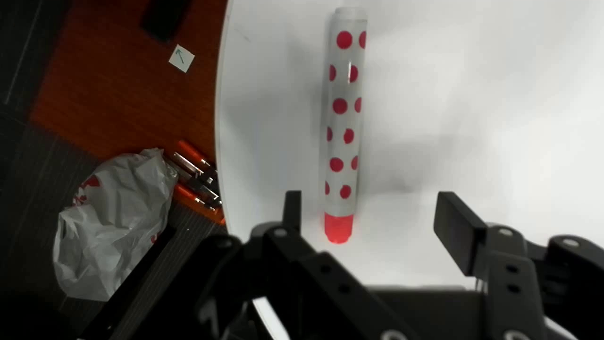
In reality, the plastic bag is 0.21m wide.
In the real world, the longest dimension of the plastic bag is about 0.38m.
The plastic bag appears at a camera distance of 0.76m.
